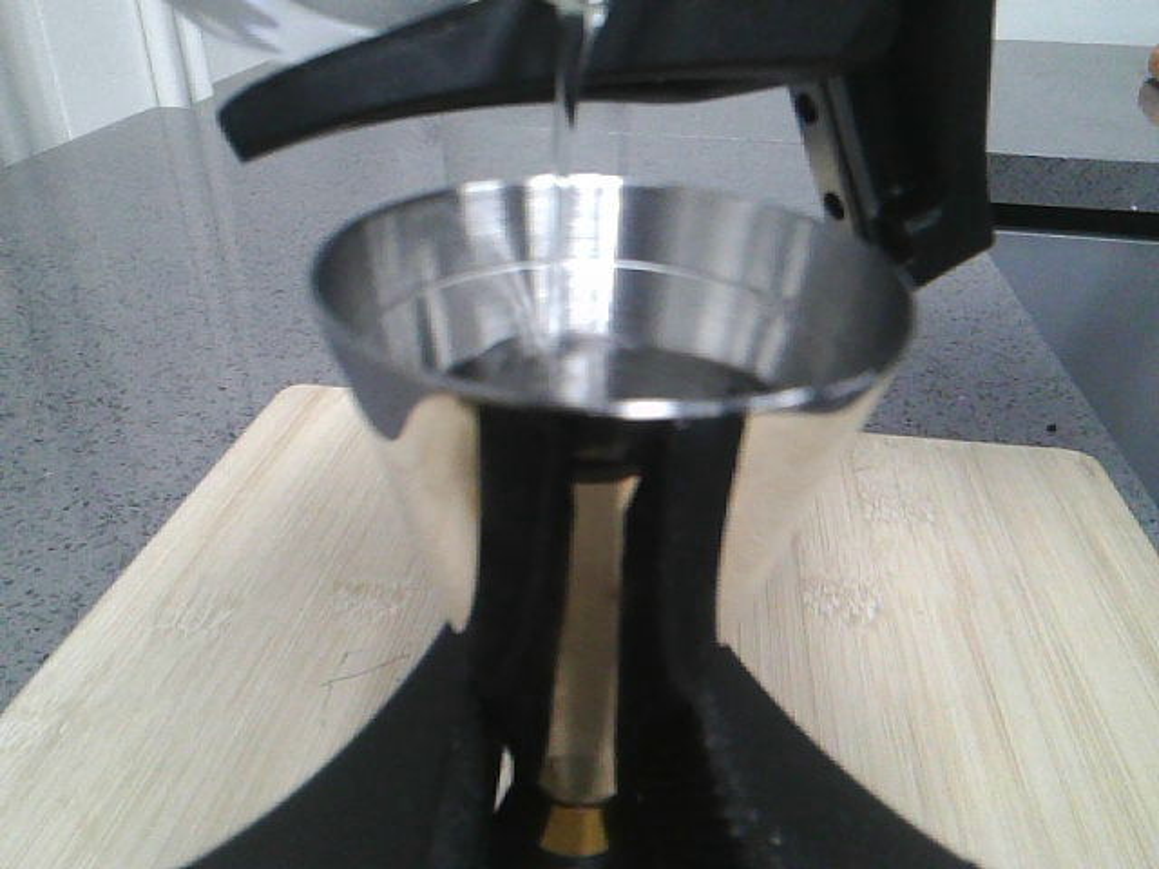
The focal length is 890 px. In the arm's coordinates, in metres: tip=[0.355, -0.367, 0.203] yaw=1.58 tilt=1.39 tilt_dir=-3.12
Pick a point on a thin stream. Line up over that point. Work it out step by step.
Thin stream: pixel (571, 109)
Going straight down, the gripper lands at: (577, 652)
Gap right in the image ~ 0.001 m
Gap up in the image ~ 0.023 m
Image right, in the arm's axes = (cos(yaw), sin(yaw)) = (cos(1.58), sin(1.58)) = (-0.009, 1.000)
Image up, in the arm's axes = (-sin(yaw), cos(yaw)) = (-1.000, -0.009)
Move = gap right * image right + gap up * image up = 0.001 * (-0.009, 1.000) + 0.023 * (-1.000, -0.009) = (-0.023, 0.001) m
Goal = tip + move = (0.355, -0.367) + (-0.023, 0.001) = (0.332, -0.366) m
Distance to move = sqrt((-0.023)**2 + 0.001**2) = 0.023 m
Lined up before the move (within 0.02 m)? 0.023 >= 0.02, so no
